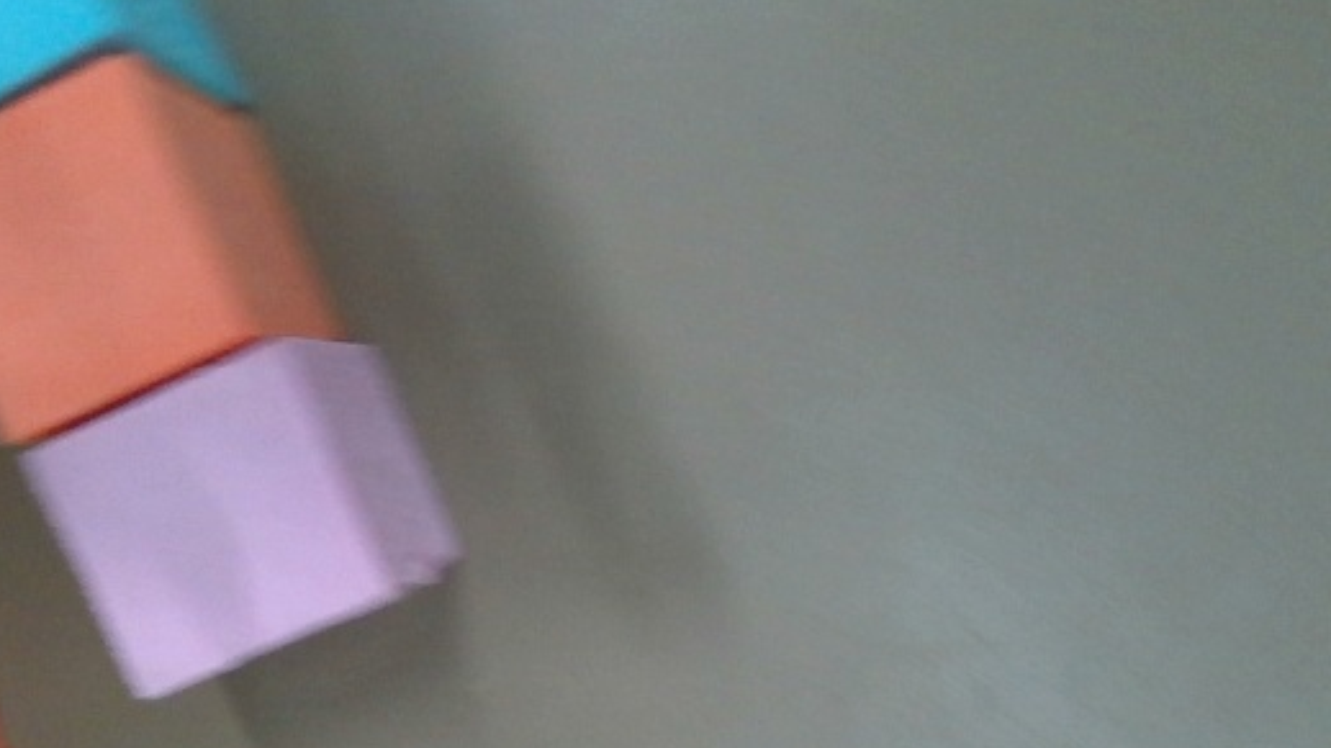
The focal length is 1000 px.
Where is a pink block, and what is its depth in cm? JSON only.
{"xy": [242, 510], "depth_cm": 20.9}
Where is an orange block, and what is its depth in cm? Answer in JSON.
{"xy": [106, 235], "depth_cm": 20.4}
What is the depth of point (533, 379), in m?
0.26
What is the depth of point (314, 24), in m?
0.25
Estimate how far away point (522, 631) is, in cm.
27.0
